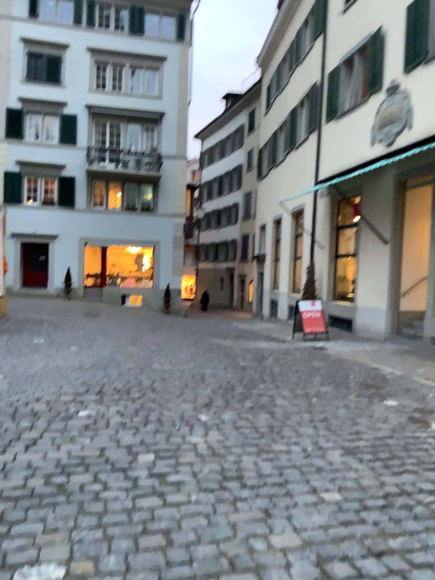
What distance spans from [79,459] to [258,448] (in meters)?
1.38

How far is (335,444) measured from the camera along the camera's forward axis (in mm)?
4039

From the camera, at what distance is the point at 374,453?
3836 mm

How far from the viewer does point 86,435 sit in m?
3.85

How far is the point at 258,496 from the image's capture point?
2.93 m

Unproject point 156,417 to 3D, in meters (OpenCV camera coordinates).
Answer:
(-0.56, 1.25, 4.48)

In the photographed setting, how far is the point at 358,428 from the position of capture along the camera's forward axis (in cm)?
453

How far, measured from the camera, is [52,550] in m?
2.23

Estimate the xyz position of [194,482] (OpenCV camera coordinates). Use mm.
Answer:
(-139, 1276, 3076)

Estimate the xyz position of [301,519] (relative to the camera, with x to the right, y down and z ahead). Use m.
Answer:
(0.47, 1.31, 2.67)

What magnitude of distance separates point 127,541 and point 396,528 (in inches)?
57.3

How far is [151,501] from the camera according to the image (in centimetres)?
279

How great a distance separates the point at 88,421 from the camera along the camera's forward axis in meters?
4.20

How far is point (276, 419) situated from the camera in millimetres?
4715
